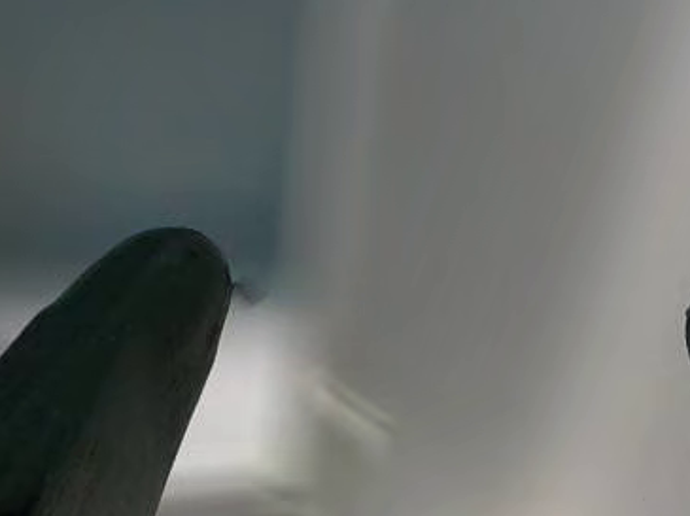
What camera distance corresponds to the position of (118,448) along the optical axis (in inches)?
2.77

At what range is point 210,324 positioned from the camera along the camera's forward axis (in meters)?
0.10

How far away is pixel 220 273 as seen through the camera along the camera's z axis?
10.0cm

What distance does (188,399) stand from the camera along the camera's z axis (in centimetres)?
9.2

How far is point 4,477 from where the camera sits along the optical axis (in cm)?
5.9

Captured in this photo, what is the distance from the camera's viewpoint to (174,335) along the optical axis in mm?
85
